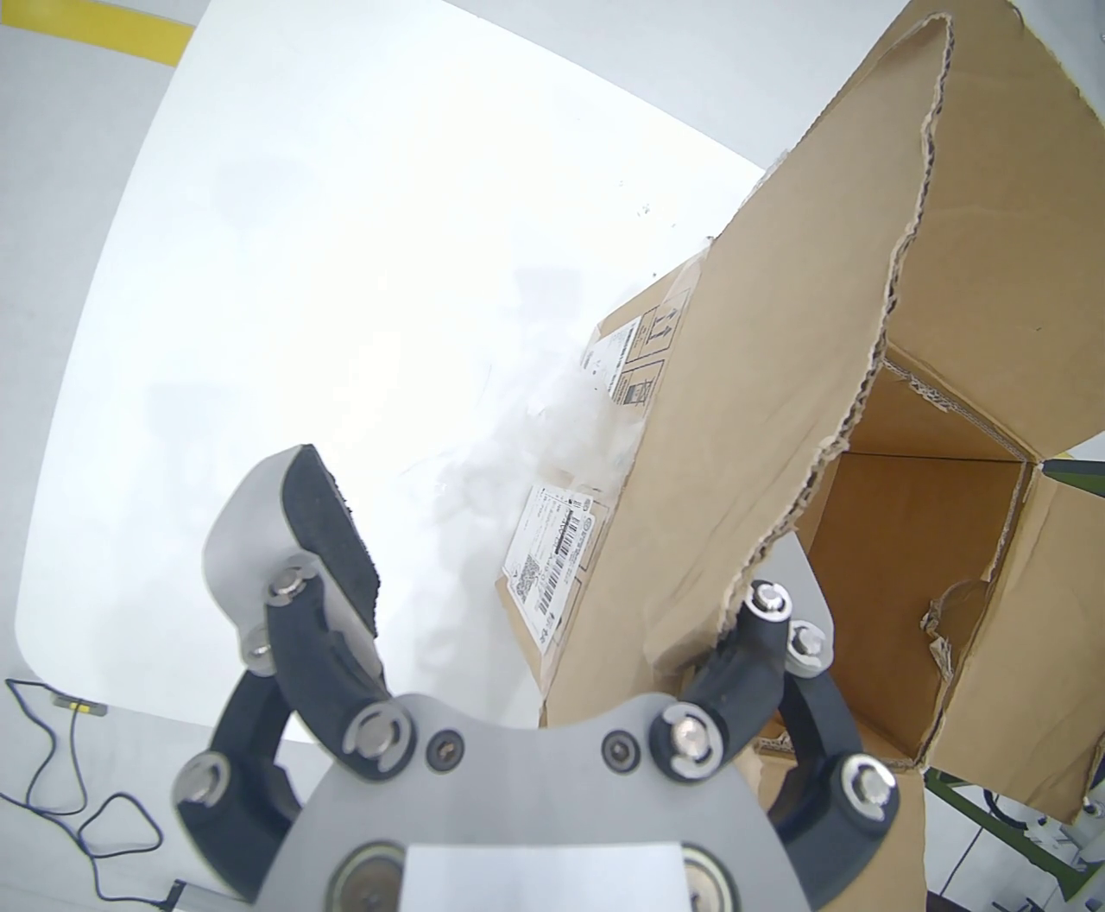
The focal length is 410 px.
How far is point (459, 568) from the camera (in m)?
0.330
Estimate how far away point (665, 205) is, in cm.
35.2
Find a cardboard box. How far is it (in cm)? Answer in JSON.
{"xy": [788, 390], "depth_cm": 9.1}
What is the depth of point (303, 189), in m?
0.287
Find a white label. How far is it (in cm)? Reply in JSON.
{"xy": [558, 523], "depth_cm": 25.0}
